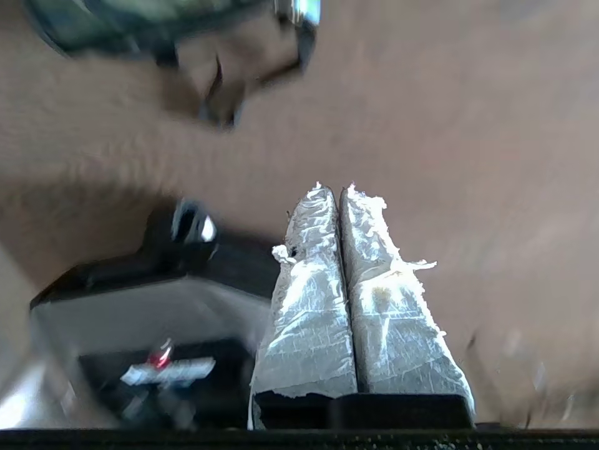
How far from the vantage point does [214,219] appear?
2.300 feet

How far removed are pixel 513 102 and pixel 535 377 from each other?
595mm

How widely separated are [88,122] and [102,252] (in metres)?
0.262

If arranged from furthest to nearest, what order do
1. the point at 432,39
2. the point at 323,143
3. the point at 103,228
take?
the point at 103,228, the point at 323,143, the point at 432,39

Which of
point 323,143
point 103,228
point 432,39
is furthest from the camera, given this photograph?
point 103,228

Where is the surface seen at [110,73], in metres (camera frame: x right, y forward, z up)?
(-0.274, 0.584, 0.219)

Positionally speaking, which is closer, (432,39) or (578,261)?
(432,39)

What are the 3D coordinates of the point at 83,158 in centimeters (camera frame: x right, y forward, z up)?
(-35.9, 67.0, 11.0)

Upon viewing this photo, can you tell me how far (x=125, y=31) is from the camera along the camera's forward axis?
38.1cm

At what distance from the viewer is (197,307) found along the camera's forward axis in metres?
0.459

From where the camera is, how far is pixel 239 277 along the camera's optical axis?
0.457m

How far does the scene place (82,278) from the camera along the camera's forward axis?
1.695ft

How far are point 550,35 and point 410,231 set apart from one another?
0.321m

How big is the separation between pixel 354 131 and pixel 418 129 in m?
0.090

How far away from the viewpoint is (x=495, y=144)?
0.559m

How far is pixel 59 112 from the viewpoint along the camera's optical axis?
2.072 ft

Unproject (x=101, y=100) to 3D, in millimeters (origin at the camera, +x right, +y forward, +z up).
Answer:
(-301, 611, 188)

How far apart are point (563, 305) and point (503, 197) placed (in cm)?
26.3

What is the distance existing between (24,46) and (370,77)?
0.498 meters

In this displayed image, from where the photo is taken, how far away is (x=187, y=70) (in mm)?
565

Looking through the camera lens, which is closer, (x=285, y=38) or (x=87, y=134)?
(x=285, y=38)

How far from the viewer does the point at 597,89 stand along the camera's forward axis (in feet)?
1.649
